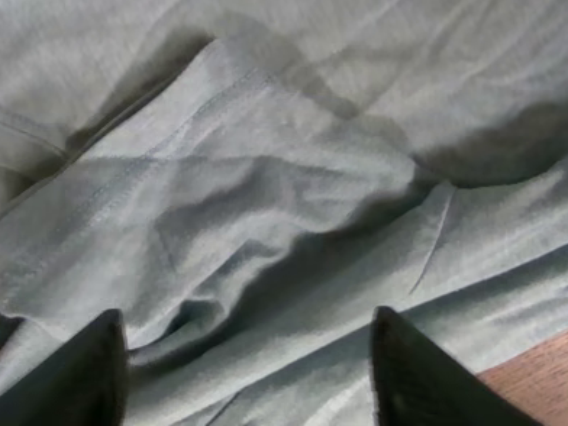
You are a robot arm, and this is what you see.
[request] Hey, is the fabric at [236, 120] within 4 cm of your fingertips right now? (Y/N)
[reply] N
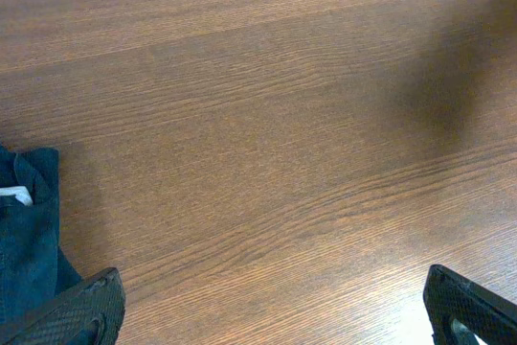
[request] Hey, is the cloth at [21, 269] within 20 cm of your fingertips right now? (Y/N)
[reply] N
